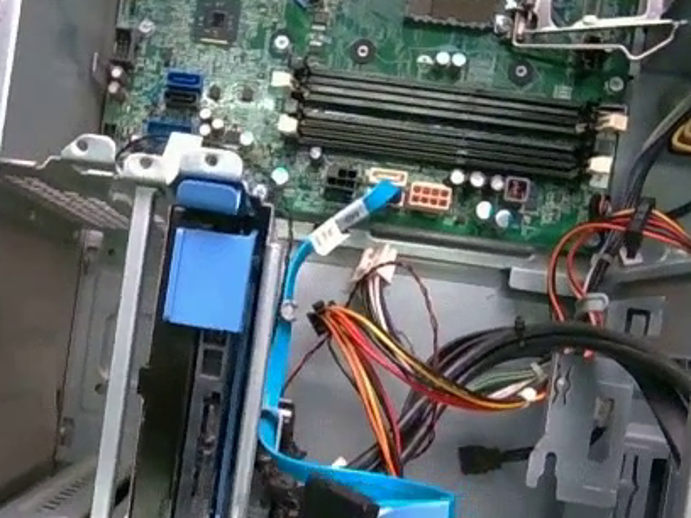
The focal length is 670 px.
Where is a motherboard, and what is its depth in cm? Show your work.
Pixel: (339, 51)
Opposite edges: (107, 82), (627, 82)
Size in the image = 627 - 107 = 520 px
True size ≈ 24.4 cm
Distance from the camera = focal length * true size / size in the image = 670 * 24.4 / 520 = 31.4 cm
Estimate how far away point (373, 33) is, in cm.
31.8
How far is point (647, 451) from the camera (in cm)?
31.5
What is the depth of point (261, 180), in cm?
32.1
